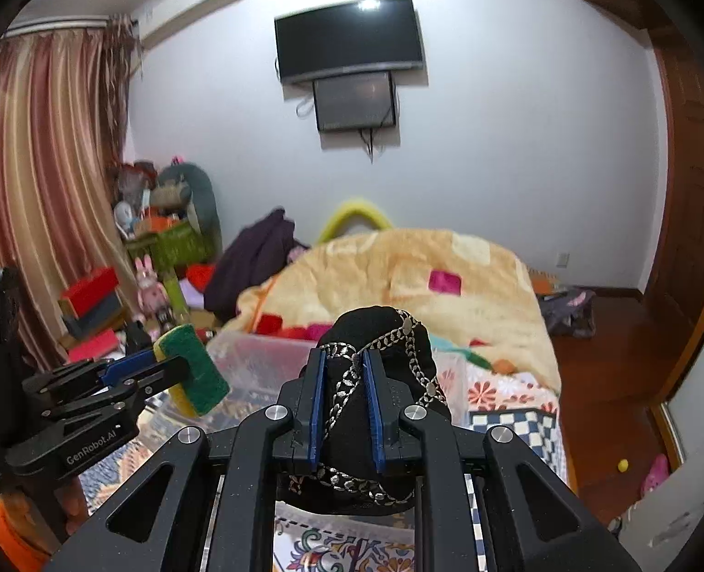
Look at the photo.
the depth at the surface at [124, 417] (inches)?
Looks like 3.5 inches.
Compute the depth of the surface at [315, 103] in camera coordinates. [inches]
Depth: 47.6 inches.
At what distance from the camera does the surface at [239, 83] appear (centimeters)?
Looks like 124.2 centimeters.
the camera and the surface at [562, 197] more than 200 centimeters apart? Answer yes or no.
no
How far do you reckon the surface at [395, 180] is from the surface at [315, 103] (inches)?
Approximately 22.9 inches.
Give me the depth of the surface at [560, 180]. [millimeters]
1193 millimeters.
